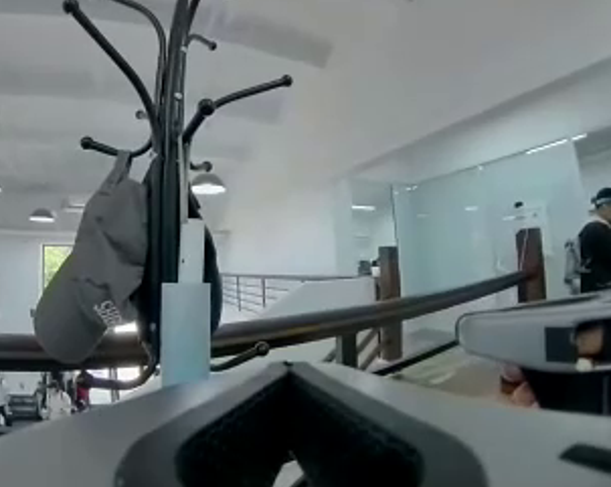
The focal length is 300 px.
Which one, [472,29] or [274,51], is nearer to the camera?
[472,29]

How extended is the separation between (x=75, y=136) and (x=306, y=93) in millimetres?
4019

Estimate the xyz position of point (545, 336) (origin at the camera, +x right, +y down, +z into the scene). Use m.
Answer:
(0.107, 0.044, 0.118)

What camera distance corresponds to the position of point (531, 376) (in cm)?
13.1

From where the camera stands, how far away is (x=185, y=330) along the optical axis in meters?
0.348

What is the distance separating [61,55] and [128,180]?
4.177 meters

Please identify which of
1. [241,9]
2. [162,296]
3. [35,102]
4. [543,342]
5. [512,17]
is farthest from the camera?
[35,102]

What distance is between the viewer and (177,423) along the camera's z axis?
69 mm

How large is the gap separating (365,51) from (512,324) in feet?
11.710

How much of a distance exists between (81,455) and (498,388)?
1.238 m

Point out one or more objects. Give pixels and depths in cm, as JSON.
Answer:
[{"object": "black coat stand", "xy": [172, 126], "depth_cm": 41.2}, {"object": "grey cap", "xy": [96, 277], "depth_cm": 33.3}]

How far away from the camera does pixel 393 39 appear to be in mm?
2589

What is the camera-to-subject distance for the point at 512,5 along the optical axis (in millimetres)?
1593

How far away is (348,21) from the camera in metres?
2.875

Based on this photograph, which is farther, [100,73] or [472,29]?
[100,73]

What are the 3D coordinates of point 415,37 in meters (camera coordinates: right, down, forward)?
(1.046, -1.870, 2.366)

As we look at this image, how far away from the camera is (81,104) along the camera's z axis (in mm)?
3545

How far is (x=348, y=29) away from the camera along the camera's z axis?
3.014m
